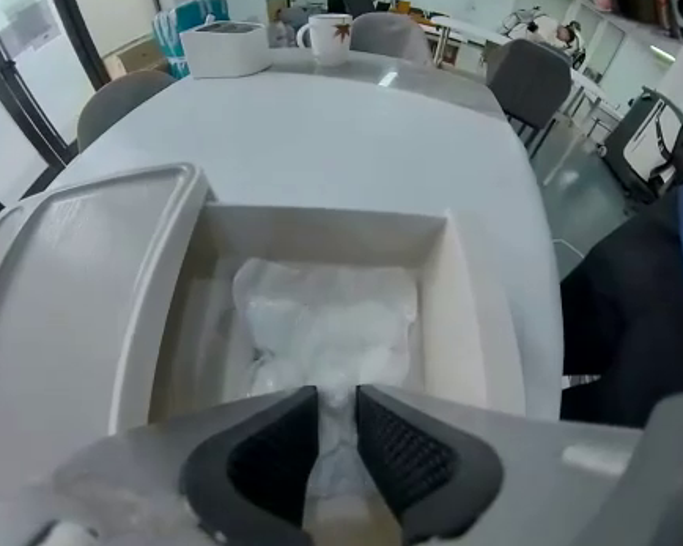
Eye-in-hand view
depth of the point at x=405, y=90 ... 31.0 centimetres
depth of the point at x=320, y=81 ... 31.8 centimetres
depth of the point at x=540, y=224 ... 19.0 centimetres
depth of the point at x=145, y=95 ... 38.5 centimetres
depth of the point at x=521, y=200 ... 20.3 centimetres
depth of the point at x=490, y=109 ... 30.5 centimetres
